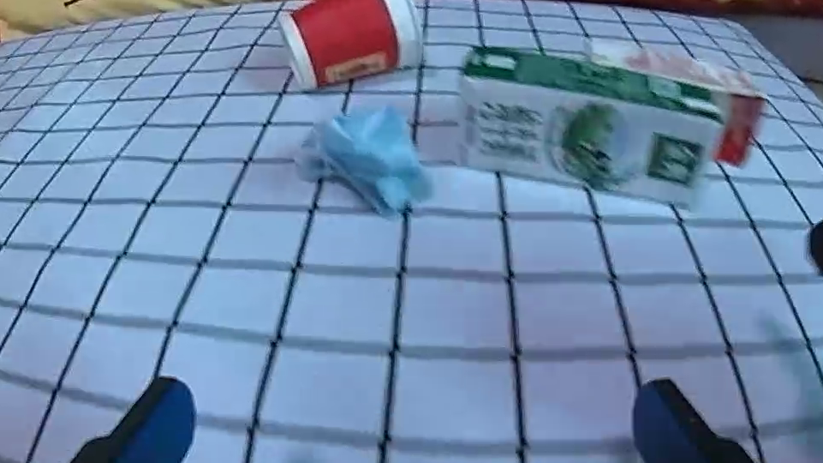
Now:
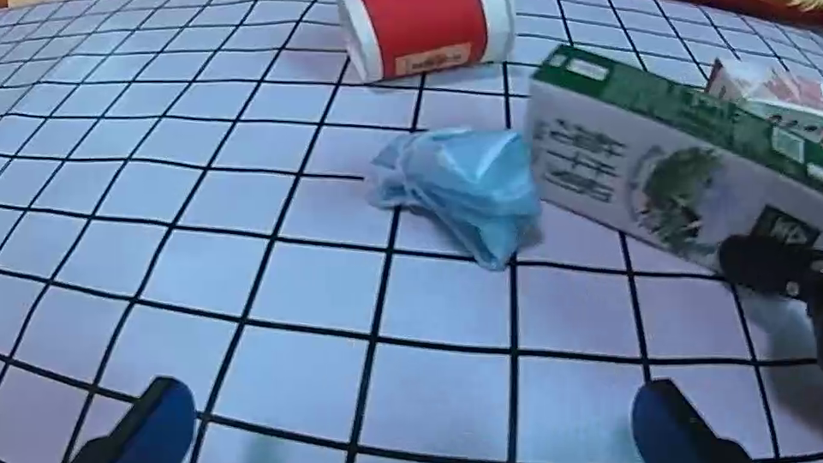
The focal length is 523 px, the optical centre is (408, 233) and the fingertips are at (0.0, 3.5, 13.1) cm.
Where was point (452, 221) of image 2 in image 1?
[356, 182]
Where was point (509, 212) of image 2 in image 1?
[395, 169]
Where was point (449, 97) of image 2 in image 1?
[371, 97]
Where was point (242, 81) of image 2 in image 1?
[206, 95]
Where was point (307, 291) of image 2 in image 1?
[250, 241]
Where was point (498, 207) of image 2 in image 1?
[387, 166]
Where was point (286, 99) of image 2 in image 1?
[241, 107]
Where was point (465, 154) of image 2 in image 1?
[352, 127]
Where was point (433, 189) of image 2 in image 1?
[341, 159]
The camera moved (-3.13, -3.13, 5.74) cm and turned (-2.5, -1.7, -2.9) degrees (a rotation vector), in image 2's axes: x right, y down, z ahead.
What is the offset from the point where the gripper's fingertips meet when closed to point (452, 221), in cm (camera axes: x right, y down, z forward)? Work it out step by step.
Same point in image 1: (356, 182)
Lens distortion: small
Without the rotation = (356, 182) rotated by (2.5, 1.7, 2.9) degrees = (375, 157)
Disparity in x = 375 − 452 = -77 px
Pixels from centre = 375 − 408 = -33 px
Depth = (focal length × move right − pixels from centre × move ahead) / disparity = (523 × (-3.13) − (-33) × 5.74) / (-77) = (-1636.99 − (-189.42)) / (-77) = -1447.57 / (-77) = 18.8 cm
Right of the camera = (x − centre x) × depth / focal length = (452 − 408) × 18.8 / 523 = 1.6 cm
Down from the camera = (y − centre y) × depth / focal length = (221 − 233) × 18.8 / 523 = -0.4 cm
Offset = (right, down, depth) − fingertips = (1.6, -0.4, 18.8) − (0.0, 3.5, 13.1) = (1.6, -3.9, 5.7) cm
Between the fingers? no
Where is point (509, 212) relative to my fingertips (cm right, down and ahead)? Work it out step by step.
Same point in image 1: (395, 169)
Lens distortion: small
Without the rotation = (395, 169) rotated by (2.5, 1.7, 2.9) degrees = (414, 146)
Disparity in x = 414 − 509 = -95 px
Pixels from centre = 414 − 408 = 6 px
Depth = (focal length × move right − pixels from centre × move ahead) / disparity = (523 × (-3.13) − 6 × 5.74) / (-95) = (-1636.99 − 34.44) / (-95) = -1671.43 / (-95) = 17.6 cm
Right of the camera = (x − centre x) × depth / focal length = (509 − 408) × 17.6 / 523 = 3.4 cm
Down from the camera = (y − centre y) × depth / focal length = (212 − 233) × 17.6 / 523 = -0.7 cm
Offset = (right, down, depth) − fingertips = (3.4, -0.7, 17.6) − (0.0, 3.5, 13.1) = (3.4, -4.2, 4.5) cm
Between the fingers? no
